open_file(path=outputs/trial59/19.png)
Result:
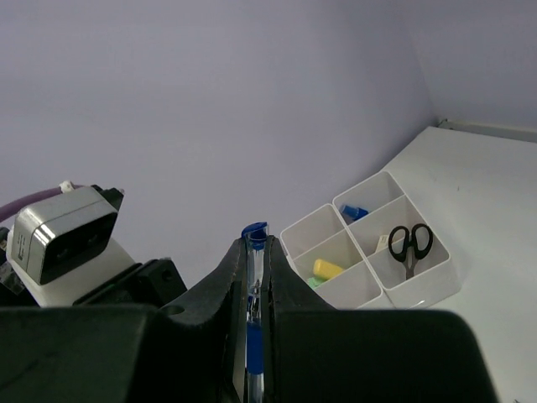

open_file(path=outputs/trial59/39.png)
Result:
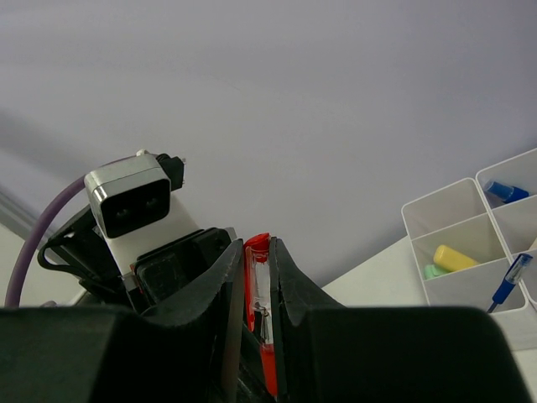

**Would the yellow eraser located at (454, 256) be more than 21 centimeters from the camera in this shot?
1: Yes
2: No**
1

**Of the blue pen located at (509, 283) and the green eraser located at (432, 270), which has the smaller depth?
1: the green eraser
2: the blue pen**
2

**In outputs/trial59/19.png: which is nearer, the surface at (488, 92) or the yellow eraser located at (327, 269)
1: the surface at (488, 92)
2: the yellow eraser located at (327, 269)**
2

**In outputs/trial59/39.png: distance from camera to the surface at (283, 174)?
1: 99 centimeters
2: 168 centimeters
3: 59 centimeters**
3

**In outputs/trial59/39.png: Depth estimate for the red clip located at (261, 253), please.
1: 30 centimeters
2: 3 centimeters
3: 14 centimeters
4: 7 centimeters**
3

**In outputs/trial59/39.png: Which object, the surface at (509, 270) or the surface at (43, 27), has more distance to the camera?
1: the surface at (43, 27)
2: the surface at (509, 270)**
1

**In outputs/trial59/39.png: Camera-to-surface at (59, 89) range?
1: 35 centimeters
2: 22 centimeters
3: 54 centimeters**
3

